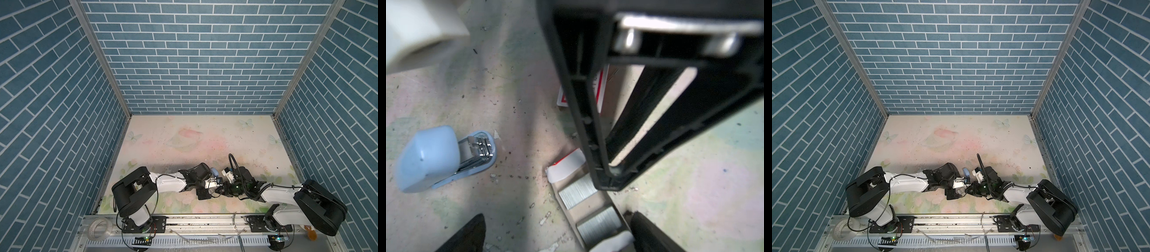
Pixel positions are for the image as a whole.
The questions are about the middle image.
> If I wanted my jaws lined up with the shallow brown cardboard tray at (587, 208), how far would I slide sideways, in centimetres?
That's 2.2 cm to the right.
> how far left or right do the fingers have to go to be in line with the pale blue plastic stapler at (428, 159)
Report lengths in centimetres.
It comes to 6.4 cm to the left.
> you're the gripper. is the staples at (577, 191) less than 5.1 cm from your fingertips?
yes
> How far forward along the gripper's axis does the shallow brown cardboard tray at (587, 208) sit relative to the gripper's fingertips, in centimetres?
0.7 cm forward.
